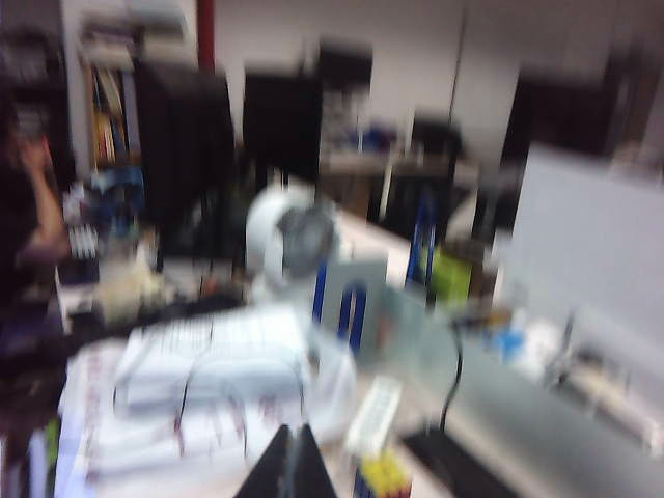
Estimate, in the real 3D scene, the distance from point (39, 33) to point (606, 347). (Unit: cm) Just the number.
356.1
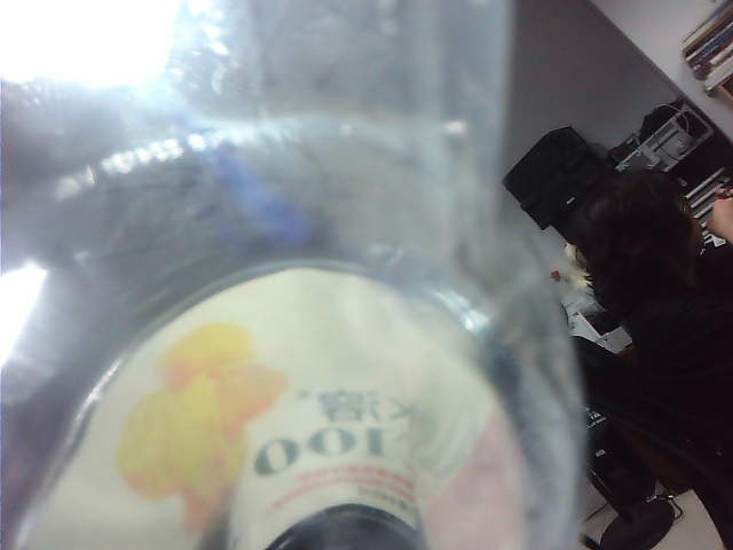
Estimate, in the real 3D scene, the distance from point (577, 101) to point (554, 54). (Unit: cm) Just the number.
30.2
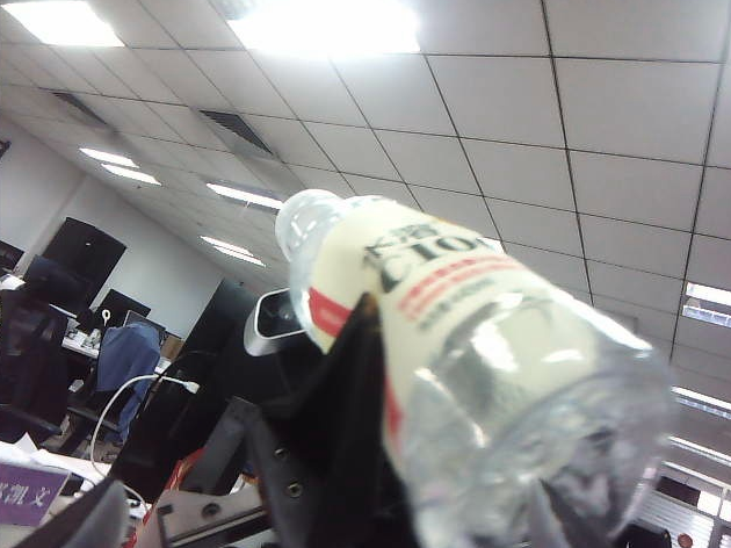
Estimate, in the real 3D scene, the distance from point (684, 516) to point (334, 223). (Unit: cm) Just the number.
570.5
